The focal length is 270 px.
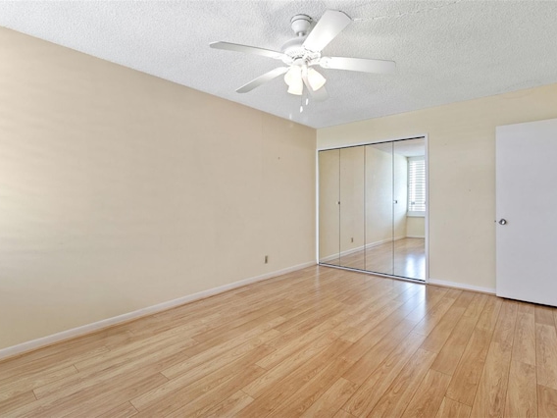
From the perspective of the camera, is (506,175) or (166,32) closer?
(166,32)

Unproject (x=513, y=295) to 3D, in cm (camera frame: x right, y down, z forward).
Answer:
(278, 103, 319)

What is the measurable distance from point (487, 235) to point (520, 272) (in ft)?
1.71

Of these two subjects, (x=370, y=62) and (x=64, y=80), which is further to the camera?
(x=64, y=80)

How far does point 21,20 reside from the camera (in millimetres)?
2075

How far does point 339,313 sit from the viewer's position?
9.59 feet

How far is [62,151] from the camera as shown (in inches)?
95.4

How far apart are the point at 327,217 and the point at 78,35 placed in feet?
13.7

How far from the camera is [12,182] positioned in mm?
2201

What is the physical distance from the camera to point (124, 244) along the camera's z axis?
2781mm

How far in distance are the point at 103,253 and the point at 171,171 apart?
3.53 feet

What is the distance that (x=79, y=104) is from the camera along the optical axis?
251cm

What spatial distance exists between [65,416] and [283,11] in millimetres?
2860

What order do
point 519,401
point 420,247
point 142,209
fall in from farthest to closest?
point 420,247
point 142,209
point 519,401

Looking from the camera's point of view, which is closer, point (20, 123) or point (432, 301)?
point (20, 123)

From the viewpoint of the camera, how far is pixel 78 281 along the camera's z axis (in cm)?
251

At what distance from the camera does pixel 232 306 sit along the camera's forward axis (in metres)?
3.15

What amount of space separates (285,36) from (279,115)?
7.04 ft

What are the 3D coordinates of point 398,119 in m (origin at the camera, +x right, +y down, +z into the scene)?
(1.84, -1.37, 4.16)

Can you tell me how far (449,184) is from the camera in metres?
3.75

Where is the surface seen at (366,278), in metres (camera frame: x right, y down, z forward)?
(1.36, 1.07, 4.21)

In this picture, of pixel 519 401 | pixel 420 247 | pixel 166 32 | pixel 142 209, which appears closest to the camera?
pixel 519 401

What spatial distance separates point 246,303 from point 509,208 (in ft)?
11.0
